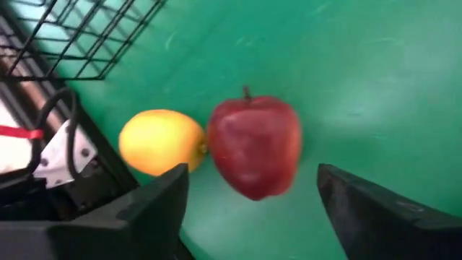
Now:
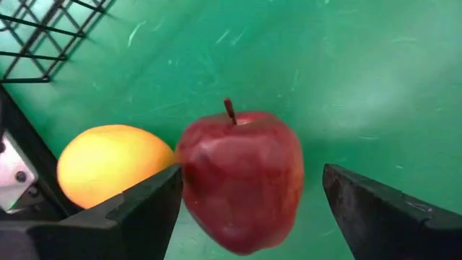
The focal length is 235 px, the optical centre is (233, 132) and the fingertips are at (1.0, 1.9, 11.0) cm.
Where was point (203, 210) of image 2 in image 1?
[230, 163]
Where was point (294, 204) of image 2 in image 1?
[293, 159]
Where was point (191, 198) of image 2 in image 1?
[220, 156]
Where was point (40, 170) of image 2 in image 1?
[98, 148]
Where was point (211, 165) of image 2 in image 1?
[234, 130]
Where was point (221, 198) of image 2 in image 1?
[242, 154]
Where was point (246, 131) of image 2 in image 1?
[260, 108]
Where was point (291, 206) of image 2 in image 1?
[291, 161]
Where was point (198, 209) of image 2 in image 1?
[224, 162]
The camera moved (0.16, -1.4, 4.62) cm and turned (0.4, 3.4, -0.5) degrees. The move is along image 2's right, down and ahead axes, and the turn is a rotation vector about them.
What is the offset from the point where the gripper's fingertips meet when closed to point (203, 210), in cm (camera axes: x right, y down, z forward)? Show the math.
In image 1: (230, 163)
Lens distortion: small
Corrected for the turn = (230, 163) rotated by (-0.4, -3.4, 0.5) degrees = (216, 165)
Parallax in y = 165 − 210 = -45 px
Pixels from centre = 165 − 132 = 33 px
Depth = (focal length × move down − pixels from centre × move ahead) ÷ parallax = (235 × (-1.4) − 33 × 4.62) ÷ (-45) = (-329 − 152.46) ÷ (-45) = -481.46 ÷ (-45) = 10.7 cm
Right of the camera = (x − centre x) × depth ÷ focal length = (203 − 233) × 10.7 ÷ 235 = -1.4 cm
Down from the camera = (y − centre y) × depth ÷ focal length = (210 − 132) × 10.7 ÷ 235 = 3.6 cm
From the fingertips = (right, down, depth) − fingertips = (-1.4, 3.6, 10.7) − (1.0, 1.9, 11.0) = (-2.4, 1.7, -0.3) cm
Is that point where the fingertips would close? maybe
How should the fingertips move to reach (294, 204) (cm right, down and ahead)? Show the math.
In image 1: (293, 159)
Lens distortion: small
Corrected for the turn = (293, 159) rotated by (-0.4, -3.4, 0.5) degrees = (278, 161)
Parallax in y = 161 − 204 = -43 px
Pixels from centre = 161 − 132 = 29 px
Depth = (focal length × move down − pixels from centre × move ahead) ÷ parallax = (235 × (-1.4) − 29 × 4.62) ÷ (-43) = (-329 − 133.98) ÷ (-43) = -462.98 ÷ (-43) = 10.8 cm
Right of the camera = (x − centre x) × depth ÷ focal length = (294 − 233) × 10.8 ÷ 235 = 2.8 cm
Down from the camera = (y − centre y) × depth ÷ focal length = (204 − 132) × 10.8 ÷ 235 = 3.3 cm
From the fingertips = (right, down, depth) − fingertips = (2.8, 3.3, 10.8) − (1.0, 1.9, 11.0) = (1.8, 1.4, -0.2) cm
Is that point where the fingertips would close? maybe
